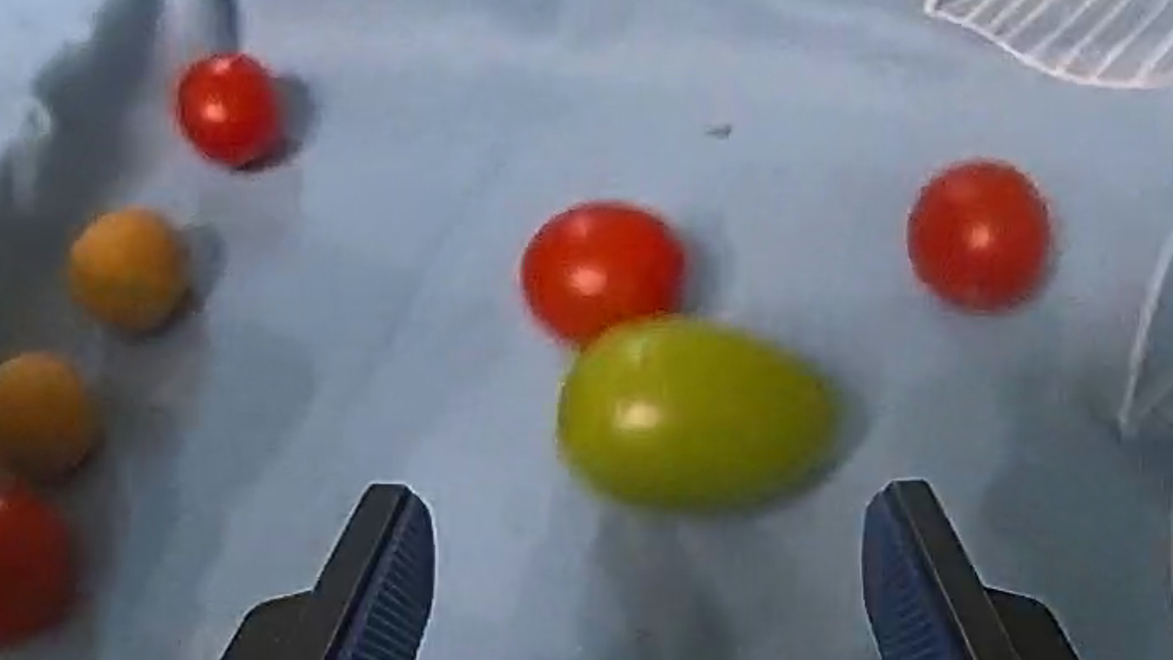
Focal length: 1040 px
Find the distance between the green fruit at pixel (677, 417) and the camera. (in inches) About 6.3 inches.
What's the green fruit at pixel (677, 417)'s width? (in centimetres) I'd put it at 3.0 centimetres.
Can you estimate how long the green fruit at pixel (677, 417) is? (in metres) I'd put the green fruit at pixel (677, 417) at 0.044 metres.
